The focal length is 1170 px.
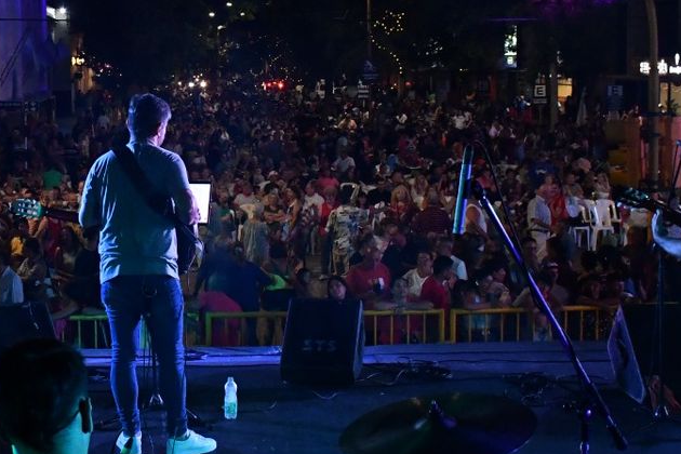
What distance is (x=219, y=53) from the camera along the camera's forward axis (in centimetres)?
5542

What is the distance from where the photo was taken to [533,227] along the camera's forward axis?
14.4m

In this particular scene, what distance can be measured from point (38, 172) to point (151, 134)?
14909mm

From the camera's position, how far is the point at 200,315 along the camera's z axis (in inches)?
392

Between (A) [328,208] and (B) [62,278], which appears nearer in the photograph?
(B) [62,278]

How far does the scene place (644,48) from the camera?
171 ft

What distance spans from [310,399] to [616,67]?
4917 cm

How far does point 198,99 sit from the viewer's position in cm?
5401

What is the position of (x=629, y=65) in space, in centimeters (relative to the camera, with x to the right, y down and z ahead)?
(1271, -726, 5409)

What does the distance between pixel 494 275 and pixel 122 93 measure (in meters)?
40.3

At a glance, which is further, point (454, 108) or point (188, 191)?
point (454, 108)

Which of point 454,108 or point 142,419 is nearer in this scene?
point 142,419

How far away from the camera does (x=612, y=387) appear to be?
8.43m

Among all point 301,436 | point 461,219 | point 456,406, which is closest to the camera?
point 456,406

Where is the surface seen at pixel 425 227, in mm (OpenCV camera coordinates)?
(944, -3, 13636)

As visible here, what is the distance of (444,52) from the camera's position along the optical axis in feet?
157

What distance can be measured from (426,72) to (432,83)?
5.50 meters

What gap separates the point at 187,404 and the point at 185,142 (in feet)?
55.1

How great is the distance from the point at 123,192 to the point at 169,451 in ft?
4.96

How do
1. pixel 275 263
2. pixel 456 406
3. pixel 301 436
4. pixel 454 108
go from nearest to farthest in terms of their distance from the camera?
pixel 456 406 < pixel 301 436 < pixel 275 263 < pixel 454 108

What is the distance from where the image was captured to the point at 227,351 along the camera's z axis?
30.4 feet

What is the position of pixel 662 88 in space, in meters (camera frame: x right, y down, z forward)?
(13.82, -6.11, 53.11)

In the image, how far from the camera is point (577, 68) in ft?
179
